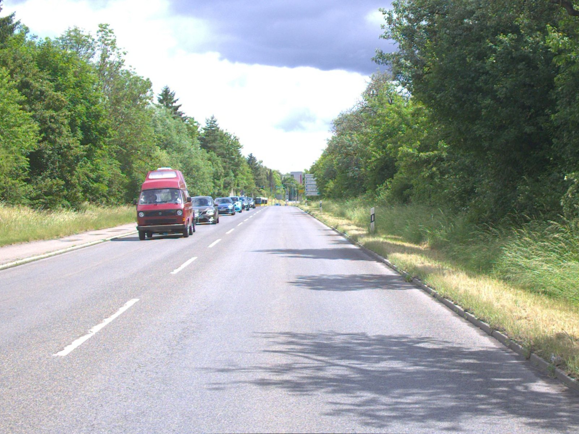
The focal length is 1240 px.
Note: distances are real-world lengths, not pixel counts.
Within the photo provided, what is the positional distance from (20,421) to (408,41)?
81.2 feet

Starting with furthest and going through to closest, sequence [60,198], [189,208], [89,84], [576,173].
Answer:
[89,84], [60,198], [189,208], [576,173]

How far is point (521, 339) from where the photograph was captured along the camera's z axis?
12.4m

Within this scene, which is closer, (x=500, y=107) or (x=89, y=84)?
(x=500, y=107)

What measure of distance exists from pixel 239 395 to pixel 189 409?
734 millimetres

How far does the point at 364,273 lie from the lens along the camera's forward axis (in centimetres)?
2383

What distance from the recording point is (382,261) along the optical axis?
27.8m

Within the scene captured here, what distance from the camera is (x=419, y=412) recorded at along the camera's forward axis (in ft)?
28.8

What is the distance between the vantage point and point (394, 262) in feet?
88.5

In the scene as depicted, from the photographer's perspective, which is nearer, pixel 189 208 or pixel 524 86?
pixel 524 86

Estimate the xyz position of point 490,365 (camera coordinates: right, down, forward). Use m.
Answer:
(1.81, 1.33, 11.14)

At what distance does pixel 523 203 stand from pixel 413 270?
27.5 ft

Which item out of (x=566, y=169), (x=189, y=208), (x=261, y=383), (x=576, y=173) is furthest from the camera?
(x=189, y=208)

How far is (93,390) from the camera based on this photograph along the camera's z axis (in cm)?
955

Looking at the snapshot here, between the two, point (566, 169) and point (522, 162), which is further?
point (522, 162)

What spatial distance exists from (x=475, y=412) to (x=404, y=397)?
0.83m

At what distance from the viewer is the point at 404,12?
33.1 meters

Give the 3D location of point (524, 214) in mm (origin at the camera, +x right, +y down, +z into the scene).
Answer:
(5961, -56, 31399)

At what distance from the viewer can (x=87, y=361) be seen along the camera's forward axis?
11036 mm

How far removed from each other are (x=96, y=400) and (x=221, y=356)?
8.69 feet

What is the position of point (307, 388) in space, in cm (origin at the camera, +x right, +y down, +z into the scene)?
(14, 133, 969)

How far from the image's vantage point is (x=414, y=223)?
44.7 m

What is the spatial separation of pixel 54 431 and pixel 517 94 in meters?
21.6
